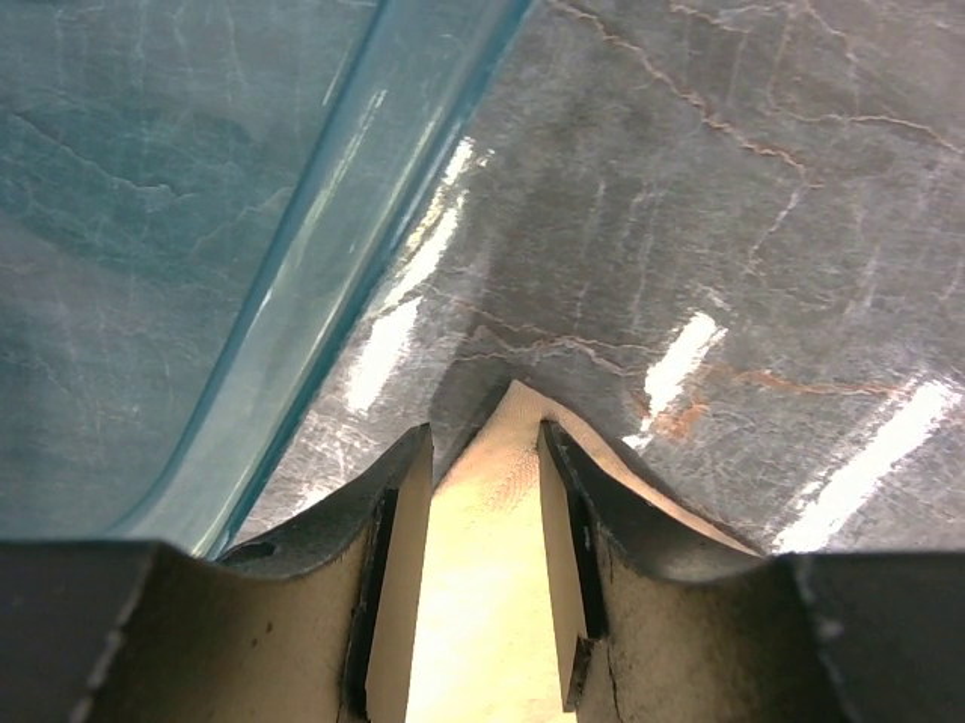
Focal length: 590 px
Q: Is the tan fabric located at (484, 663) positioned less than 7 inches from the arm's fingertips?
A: Yes.
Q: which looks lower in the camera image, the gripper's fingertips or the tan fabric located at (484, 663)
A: The tan fabric located at (484, 663).
